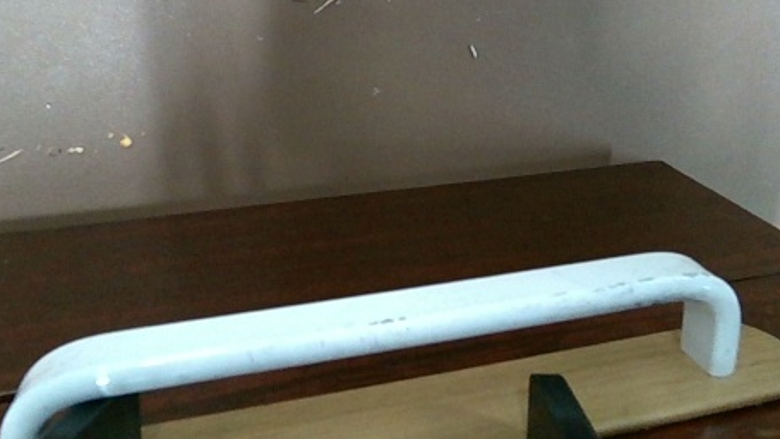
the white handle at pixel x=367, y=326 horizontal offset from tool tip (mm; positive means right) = +9
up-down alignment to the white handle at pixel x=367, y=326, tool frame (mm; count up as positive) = +26
